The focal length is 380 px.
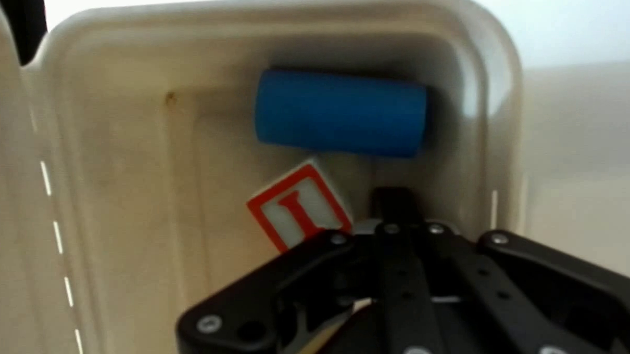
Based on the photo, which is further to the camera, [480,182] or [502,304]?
[480,182]

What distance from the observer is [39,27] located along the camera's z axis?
259 mm

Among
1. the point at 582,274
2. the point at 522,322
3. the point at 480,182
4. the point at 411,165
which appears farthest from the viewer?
the point at 411,165

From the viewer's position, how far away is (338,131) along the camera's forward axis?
14.7cm

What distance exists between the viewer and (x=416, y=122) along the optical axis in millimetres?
140

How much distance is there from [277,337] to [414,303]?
3.3cm

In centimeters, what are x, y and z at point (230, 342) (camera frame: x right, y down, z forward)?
(-1.9, 3.6, 8.4)

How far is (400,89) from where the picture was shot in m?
0.14

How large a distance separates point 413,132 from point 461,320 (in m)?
0.07

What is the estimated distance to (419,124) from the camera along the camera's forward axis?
0.14m

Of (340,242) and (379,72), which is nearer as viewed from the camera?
(340,242)

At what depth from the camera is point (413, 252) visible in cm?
10.7

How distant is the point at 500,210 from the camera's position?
0.13 m

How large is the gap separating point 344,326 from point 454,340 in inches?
0.95

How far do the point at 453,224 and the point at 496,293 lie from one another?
60 millimetres

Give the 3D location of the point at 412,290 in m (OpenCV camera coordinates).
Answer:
(0.023, 0.027, 0.091)

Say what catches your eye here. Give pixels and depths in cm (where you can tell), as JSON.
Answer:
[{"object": "blue cylinder", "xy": [341, 114], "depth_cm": 14.5}, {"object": "red-edged letter block", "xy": [299, 207]}]

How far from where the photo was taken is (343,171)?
0.564 feet
